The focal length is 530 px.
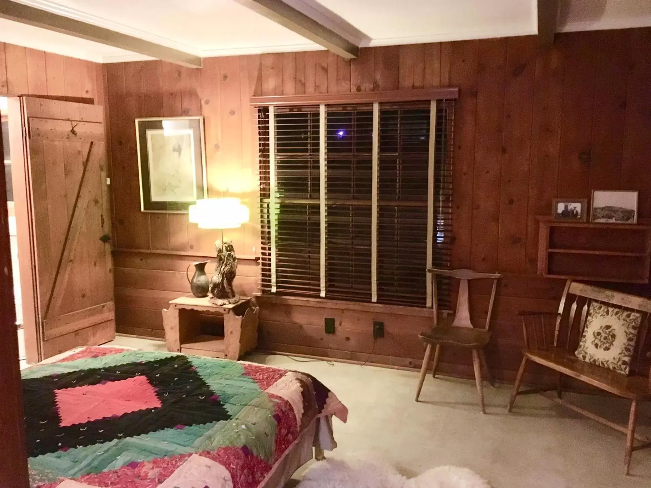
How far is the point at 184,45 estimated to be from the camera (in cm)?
414

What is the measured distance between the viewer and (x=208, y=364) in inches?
107

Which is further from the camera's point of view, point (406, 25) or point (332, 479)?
point (406, 25)

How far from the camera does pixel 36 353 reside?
411 centimetres

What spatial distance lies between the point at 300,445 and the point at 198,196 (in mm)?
2655

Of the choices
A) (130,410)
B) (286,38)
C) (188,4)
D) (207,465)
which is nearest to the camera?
(207,465)

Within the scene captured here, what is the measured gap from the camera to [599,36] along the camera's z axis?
3393mm

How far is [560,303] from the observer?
350cm

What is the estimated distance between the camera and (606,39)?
338 cm

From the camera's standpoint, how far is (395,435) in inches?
120

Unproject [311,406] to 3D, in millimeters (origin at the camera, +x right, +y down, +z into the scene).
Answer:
(-67, 762, 2463)

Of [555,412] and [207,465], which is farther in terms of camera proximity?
[555,412]

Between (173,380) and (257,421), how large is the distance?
615 millimetres

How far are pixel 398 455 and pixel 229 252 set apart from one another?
2.07m

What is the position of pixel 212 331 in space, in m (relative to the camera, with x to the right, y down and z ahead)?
(-0.98, 0.76, 4.57)

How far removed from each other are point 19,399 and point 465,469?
2362mm

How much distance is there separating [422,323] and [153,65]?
3131mm

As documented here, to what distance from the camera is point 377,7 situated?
309 cm

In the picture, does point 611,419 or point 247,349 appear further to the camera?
point 247,349

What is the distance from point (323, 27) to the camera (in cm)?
333

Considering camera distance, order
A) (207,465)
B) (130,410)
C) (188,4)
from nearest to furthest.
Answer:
(207,465) < (130,410) < (188,4)

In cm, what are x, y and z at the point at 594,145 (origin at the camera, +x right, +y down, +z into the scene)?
(178, -65, 348)

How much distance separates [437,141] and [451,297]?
115 cm
